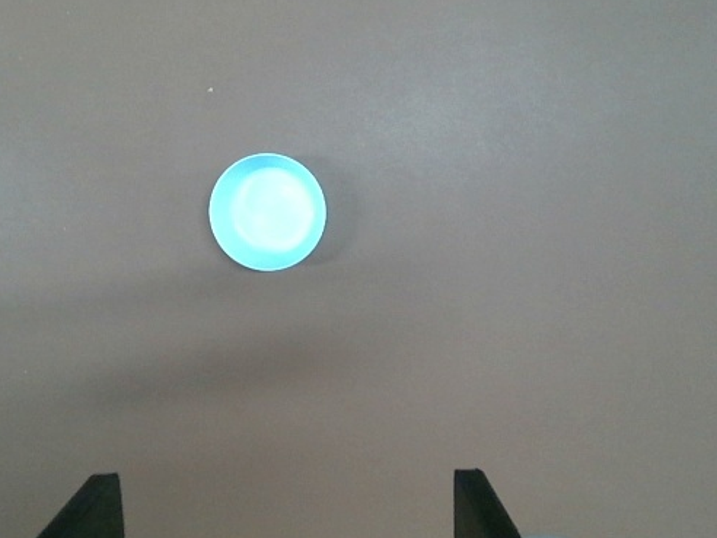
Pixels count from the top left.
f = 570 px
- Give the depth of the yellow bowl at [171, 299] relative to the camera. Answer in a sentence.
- This image doesn't seem to have a yellow bowl in it.
- Check whether the distance from the camera to the sky-blue bowl at [267, 212] is below 40 inches. True or false?
- true
- Based on this photo, what's the distance between the spot at pixel [525, 9] and the spot at pixel [643, 439]? Answer in a sentence.
- A string stretched from the spot at pixel [525, 9] to the spot at pixel [643, 439] would measure 18.9 inches.
- what depth is the spot at pixel [656, 269] at
Answer in a sentence.
- The spot at pixel [656, 269] appears at a camera distance of 24.2 inches.
